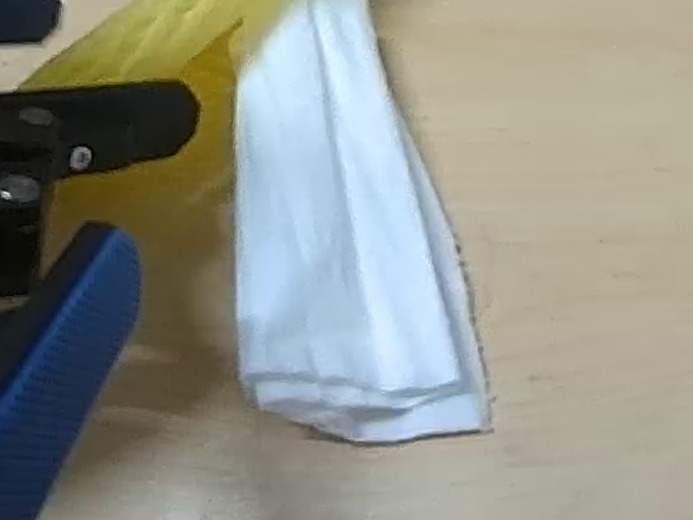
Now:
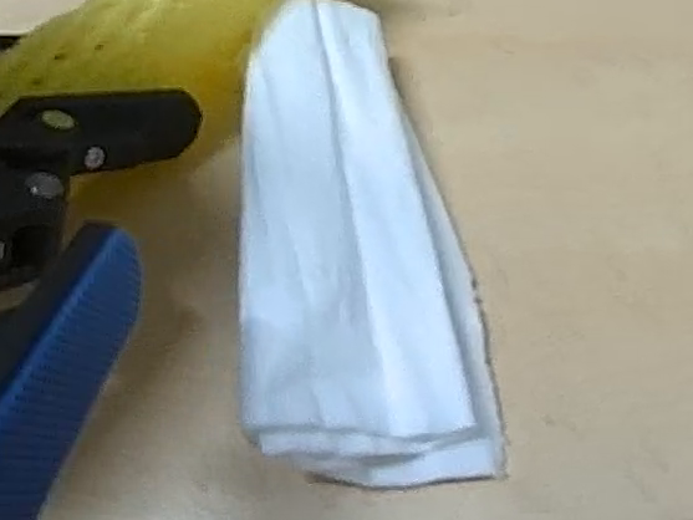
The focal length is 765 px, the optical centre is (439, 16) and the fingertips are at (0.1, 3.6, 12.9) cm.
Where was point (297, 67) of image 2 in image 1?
[289, 47]
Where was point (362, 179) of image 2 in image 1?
[353, 153]
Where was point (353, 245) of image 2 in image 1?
[345, 213]
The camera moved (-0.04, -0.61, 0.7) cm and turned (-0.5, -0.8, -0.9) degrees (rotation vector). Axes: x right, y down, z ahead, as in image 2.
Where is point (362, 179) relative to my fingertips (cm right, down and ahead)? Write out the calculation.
Match in image 1: (353, 153)
Lens distortion: small
With the camera's turn undone = (353, 153) rotated by (0.5, 0.8, 0.9) degrees = (362, 145)
Shift in y = 145 - 179 = -34 px
Pixels from centre = 145 - 16 = 129 px
Depth = (focal length * move down - pixels from centre * move ahead) / shift = (765 * (-0.61) - 129 * 0.7) / (-34) = (-466.65 - 90.3) / (-34) = -556.95 / (-34) = 16.4 cm
Right of the camera = (x - centre x) * depth / focal length = (362 - 439) * 16.4 / 765 = -1.7 cm
Down from the camera = (y - centre y) * depth / focal length = (179 - 16) * 16.4 / 765 = 3.5 cm
From the fingertips = (right, down, depth) - fingertips = (-1.7, 3.5, 16.4) - (0.1, 3.6, 12.9) = (-1.8, -0.1, 3.5) cm
Between the fingers? no
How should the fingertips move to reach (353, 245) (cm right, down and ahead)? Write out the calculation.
Match in image 1: (345, 213)
Lens distortion: small
With the camera's turn undone = (345, 213) rotated by (0.5, 0.8, 0.9) degrees = (353, 204)
Shift in y = 204 - 245 = -41 px
Pixels from centre = 204 - 16 = 188 px
Depth = (focal length * move down - pixels from centre * move ahead) / shift = (765 * (-0.61) - 188 * 0.7) / (-41) = (-466.65 - 131.6) / (-41) = -598.25 / (-41) = 14.6 cm
Right of the camera = (x - centre x) * depth / focal length = (353 - 439) * 14.6 / 765 = -1.6 cm
Down from the camera = (y - centre y) * depth / focal length = (245 - 16) * 14.6 / 765 = 4.4 cm
From the fingertips = (right, down, depth) - fingertips = (-1.6, 4.4, 14.6) - (0.1, 3.6, 12.9) = (-1.7, 0.8, 1.7) cm
Between the fingers? maybe
